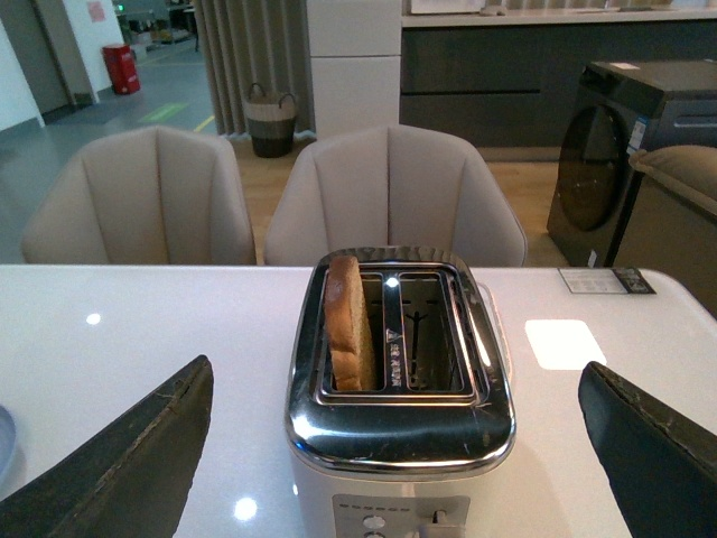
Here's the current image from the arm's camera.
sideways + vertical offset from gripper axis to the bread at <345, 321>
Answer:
left 0.7 inches, down 4.1 inches
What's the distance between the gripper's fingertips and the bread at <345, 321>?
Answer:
7.7 inches
